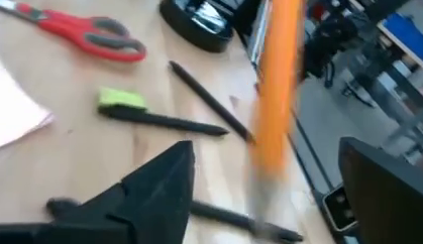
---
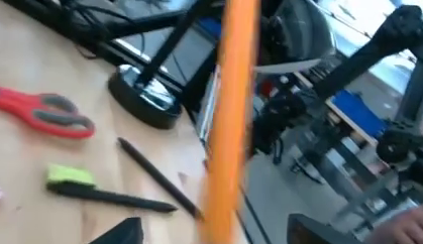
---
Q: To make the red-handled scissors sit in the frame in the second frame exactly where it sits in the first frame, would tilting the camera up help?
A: no
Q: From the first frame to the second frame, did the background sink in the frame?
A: yes
